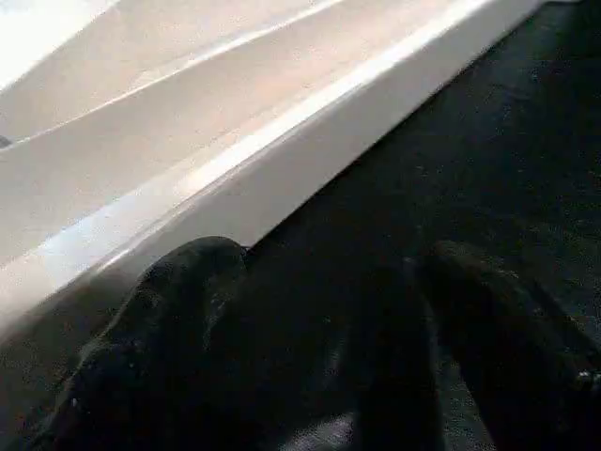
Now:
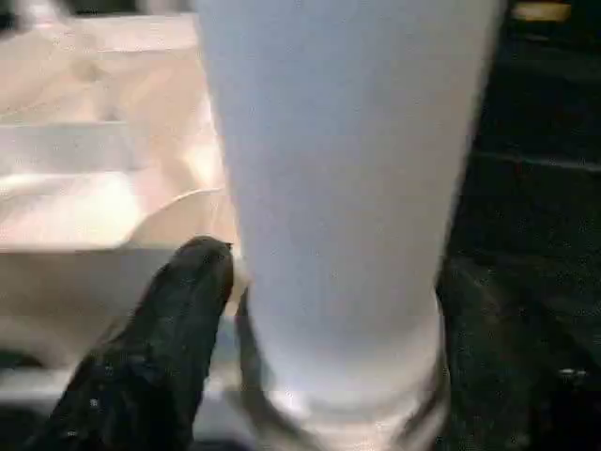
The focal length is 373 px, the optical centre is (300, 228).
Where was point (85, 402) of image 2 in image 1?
on the gripper
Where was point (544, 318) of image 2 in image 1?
on the gripper
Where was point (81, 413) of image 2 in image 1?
on the gripper
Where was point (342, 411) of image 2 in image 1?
out of view
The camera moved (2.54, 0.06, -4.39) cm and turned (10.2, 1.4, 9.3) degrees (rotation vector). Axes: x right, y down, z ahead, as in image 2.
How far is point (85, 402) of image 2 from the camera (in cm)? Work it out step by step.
Match in image 1: it moves with the camera, so can't triangulate
Depth by eye ≈ 5.3 cm
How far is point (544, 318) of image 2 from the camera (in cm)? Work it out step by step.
Match in image 1: it moves with the camera, so can't triangulate
Depth by eye ≈ 6.7 cm
